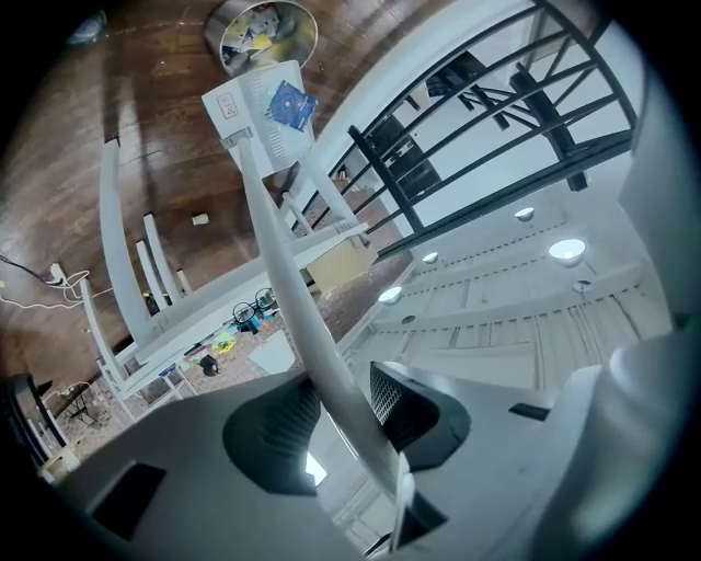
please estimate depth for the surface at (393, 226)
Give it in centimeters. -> 668cm
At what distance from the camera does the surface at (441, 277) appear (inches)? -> 183in
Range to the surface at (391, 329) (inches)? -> 171in
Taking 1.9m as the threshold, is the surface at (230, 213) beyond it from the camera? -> No
